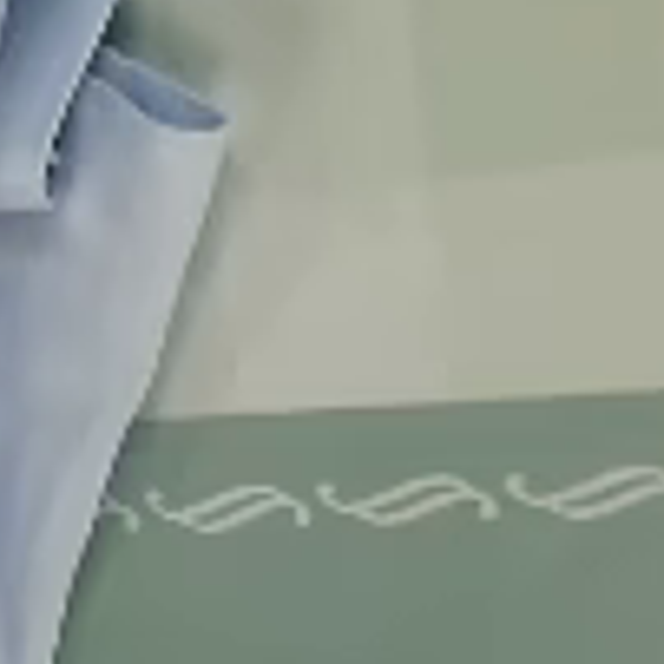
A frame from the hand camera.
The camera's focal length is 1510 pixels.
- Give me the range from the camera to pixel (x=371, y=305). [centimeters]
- 27.6cm
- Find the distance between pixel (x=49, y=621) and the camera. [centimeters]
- 31.2cm
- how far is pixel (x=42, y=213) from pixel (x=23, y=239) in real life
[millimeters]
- 7mm
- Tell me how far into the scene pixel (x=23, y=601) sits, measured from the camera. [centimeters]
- 31.2cm
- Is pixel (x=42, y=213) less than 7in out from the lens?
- no
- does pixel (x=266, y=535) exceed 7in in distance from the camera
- yes
